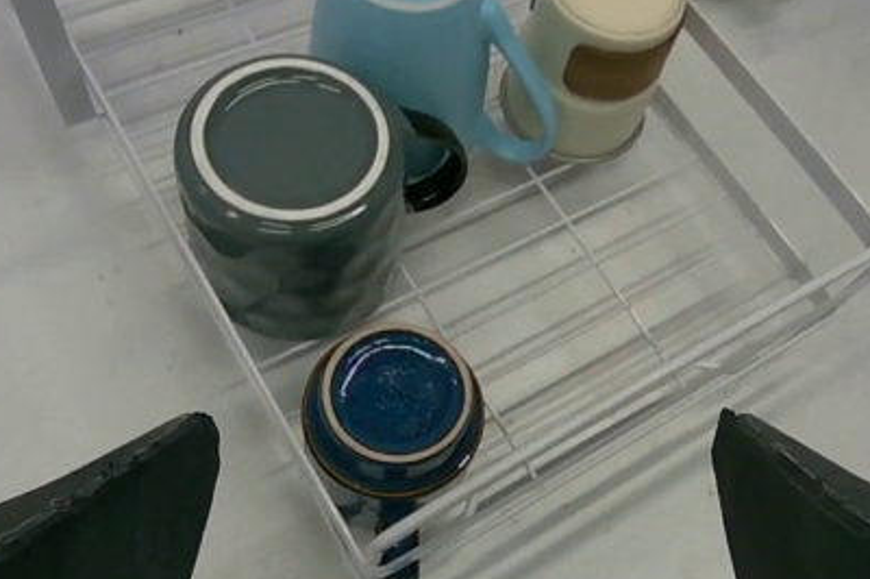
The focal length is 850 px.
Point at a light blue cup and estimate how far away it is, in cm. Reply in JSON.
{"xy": [407, 16], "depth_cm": 31.8}
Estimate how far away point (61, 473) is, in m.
0.37
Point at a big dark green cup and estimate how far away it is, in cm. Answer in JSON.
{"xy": [301, 170], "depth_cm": 30.2}
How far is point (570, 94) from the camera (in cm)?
38.7
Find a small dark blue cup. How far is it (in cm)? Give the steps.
Pixel: (392, 399)
Edge pixels: (341, 342), (439, 489)
Span in the image = √((439 - 341)² + (489 - 342)²) = 177 px
Physical span ≈ 6.0 cm
Depth = focal length · physical span / span in the image = 850 · 6.0 / 177 = 28.8 cm
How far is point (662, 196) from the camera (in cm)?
48.8
